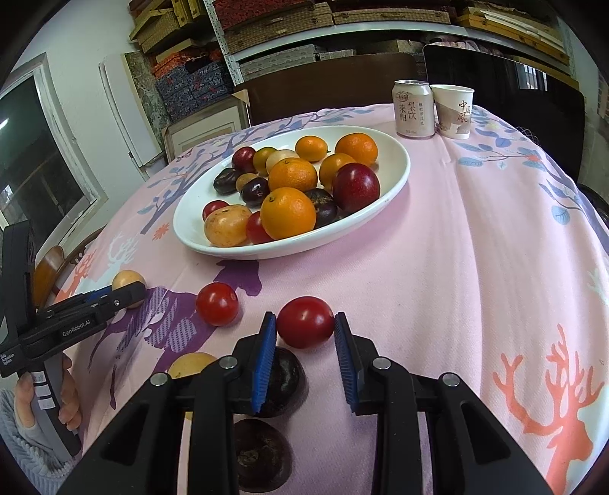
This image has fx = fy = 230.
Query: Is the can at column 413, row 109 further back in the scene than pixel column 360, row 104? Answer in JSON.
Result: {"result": false}
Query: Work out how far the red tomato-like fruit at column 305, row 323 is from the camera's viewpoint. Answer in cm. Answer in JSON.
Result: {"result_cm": 11.3}
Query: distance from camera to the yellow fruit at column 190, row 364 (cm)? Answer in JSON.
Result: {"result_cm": 10.8}
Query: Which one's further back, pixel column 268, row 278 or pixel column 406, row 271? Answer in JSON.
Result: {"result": "pixel column 268, row 278"}
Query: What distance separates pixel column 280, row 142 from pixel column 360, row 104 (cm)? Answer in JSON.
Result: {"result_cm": 82.7}
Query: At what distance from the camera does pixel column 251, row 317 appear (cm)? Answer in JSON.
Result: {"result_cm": 15.8}
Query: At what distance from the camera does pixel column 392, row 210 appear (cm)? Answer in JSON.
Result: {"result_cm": 19.6}
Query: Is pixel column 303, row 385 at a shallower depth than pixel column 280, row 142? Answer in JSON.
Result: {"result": true}
